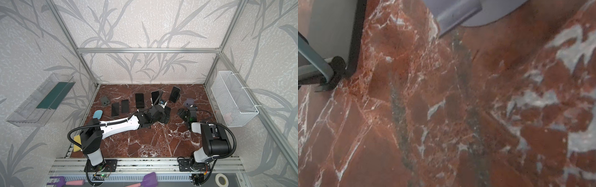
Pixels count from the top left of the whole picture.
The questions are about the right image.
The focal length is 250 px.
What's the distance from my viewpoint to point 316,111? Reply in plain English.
Looks like 208 mm.
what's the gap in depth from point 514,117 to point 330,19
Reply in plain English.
It's 92 mm farther away.
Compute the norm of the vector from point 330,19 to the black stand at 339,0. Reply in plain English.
It's about 17 mm.
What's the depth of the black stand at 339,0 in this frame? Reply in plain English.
Somewhere near 208 mm.
